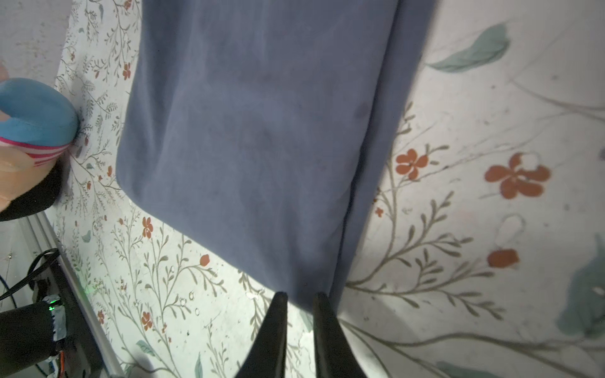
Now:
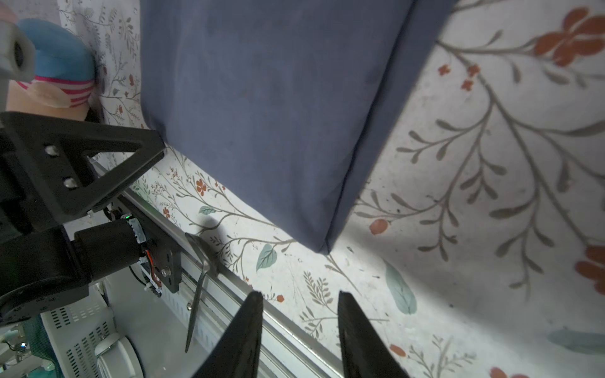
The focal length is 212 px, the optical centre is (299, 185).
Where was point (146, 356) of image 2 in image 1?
out of view
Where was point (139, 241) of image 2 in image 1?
[56, 338]
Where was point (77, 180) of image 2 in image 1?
moved
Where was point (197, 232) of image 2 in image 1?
[127, 362]
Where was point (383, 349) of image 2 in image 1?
on the gripper
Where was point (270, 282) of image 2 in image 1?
out of view
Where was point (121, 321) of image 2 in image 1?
out of view
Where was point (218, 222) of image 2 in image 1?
[153, 369]
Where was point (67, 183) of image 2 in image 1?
out of view
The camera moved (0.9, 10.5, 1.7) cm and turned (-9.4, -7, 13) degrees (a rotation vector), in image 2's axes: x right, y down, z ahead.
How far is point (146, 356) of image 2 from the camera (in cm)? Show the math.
In image 1: out of view, so can't triangulate
Depth ≈ 46.1 cm
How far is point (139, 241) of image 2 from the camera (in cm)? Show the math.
In image 1: (56, 338)
Lens distortion: small, but non-square pixels can throw off triangulation
Depth ≈ 28.4 cm
